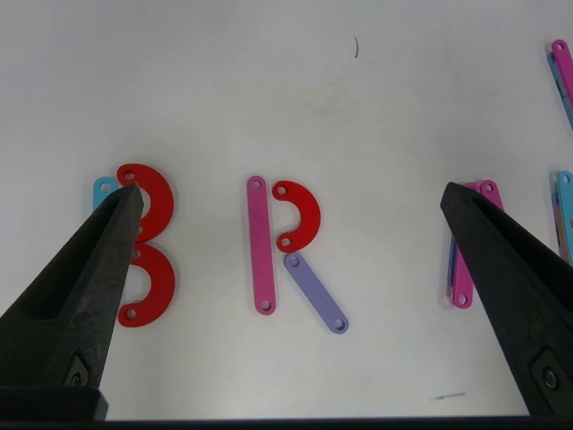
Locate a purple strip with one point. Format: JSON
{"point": [315, 292]}
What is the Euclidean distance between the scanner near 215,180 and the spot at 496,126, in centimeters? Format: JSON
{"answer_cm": null}
